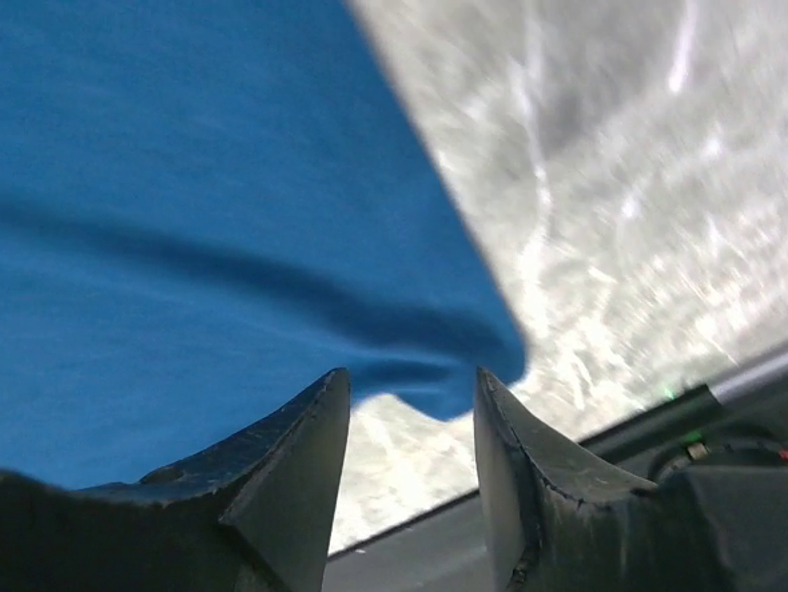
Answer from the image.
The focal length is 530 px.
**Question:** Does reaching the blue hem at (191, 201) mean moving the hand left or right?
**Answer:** Left

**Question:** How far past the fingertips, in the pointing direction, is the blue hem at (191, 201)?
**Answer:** 6.2 cm

